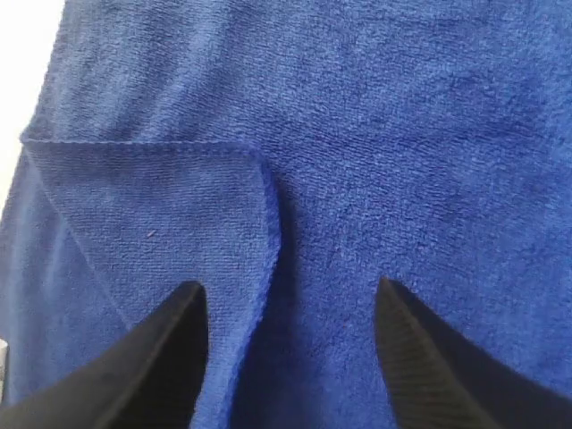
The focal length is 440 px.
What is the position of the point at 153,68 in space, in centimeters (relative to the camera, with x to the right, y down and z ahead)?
(-5.8, -5.5, 19.4)

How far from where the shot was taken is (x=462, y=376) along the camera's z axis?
0.238 ft

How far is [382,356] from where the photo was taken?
111 mm

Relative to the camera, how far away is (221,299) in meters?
0.170

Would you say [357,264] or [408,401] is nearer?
[408,401]

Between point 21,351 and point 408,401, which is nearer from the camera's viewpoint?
point 408,401

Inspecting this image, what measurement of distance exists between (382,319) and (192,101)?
12.2 cm

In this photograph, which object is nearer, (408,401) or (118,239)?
(408,401)

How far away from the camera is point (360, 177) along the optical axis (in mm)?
166

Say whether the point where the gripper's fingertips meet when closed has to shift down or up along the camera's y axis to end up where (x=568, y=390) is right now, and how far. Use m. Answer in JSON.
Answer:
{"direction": "down", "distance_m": 0.030}

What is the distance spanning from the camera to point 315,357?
0.545ft

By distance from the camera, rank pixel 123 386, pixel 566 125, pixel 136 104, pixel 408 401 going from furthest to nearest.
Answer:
pixel 136 104
pixel 566 125
pixel 408 401
pixel 123 386

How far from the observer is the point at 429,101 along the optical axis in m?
0.159

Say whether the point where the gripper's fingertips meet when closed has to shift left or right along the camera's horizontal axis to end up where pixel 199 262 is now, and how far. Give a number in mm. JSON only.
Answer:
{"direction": "left", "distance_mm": 35}

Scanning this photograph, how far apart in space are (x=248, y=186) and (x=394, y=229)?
0.191 ft

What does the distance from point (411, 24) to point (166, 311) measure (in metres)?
0.132

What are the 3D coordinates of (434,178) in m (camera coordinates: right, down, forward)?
(0.054, -0.006, 0.158)

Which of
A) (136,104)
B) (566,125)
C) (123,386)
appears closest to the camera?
(123,386)

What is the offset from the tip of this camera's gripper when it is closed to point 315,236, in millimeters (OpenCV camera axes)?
(10, -16, 49)

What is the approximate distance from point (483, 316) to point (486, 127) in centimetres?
6.5

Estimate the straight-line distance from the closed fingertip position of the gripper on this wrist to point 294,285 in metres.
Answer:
0.050

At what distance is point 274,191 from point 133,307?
74 millimetres

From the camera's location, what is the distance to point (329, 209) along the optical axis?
0.168m

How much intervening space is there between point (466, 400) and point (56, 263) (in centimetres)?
18.8

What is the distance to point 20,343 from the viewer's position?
20.7 cm

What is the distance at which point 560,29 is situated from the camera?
150 mm

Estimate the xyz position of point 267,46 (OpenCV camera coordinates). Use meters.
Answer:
(-0.007, -0.060, 0.179)
